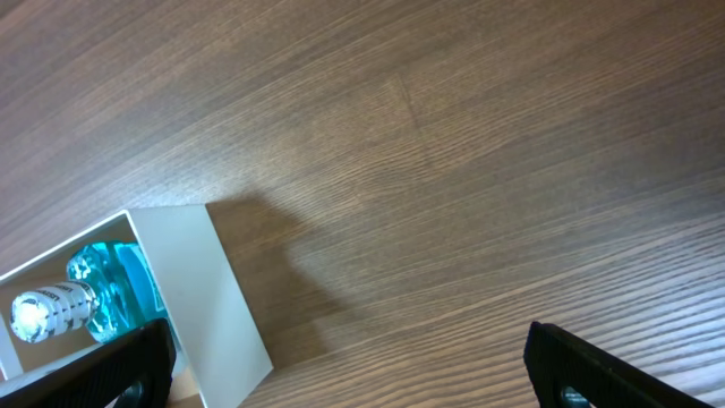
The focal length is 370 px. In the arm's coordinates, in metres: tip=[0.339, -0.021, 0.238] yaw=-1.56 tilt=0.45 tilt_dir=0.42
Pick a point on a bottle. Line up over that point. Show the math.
Bottle: pixel (107, 299)
Spot straight below the gripper: (411, 234)
Gap right in the picture ≈ -0.202 m
Gap up in the picture ≈ -0.037 m
Picture right, in the arm's axes = (cos(yaw), sin(yaw)) = (cos(-1.56), sin(-1.56)) = (0.011, -1.000)
Picture up, in the arm's axes = (-sin(yaw), cos(yaw)) = (1.000, 0.011)
Move = gap right · picture right + gap up · picture up = -0.202 · (0.011, -1.000) + (-0.037) · (1.000, 0.011) = (-0.039, 0.202) m
Goal = tip + move = (0.339, -0.021) + (-0.039, 0.202) = (0.300, 0.181) m
Length of the move = √((-0.039)² + 0.202²) = 0.206 m
Lined up already (within 0.02 m)? 0.206 ≥ 0.02, so no
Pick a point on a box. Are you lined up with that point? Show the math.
Box: pixel (222, 358)
Spot straight below the gripper: (411, 234)
Gap right in the picture ≈ -0.156 m
Gap up in the picture ≈ -0.103 m
Picture right, in the arm's axes = (cos(yaw), sin(yaw)) = (cos(-1.56), sin(-1.56)) = (0.011, -1.000)
Picture up, in the arm's axes = (-sin(yaw), cos(yaw)) = (1.000, 0.011)
Move = gap right · picture right + gap up · picture up = -0.156 · (0.011, -1.000) + (-0.103) · (1.000, 0.011) = (-0.105, 0.155) m
Goal = tip + move = (0.339, -0.021) + (-0.105, 0.155) = (0.234, 0.134) m
Length of the move = √((-0.105)² + 0.155²) = 0.187 m
Lined up (within 0.02 m)? 0.187 ≥ 0.02, so no
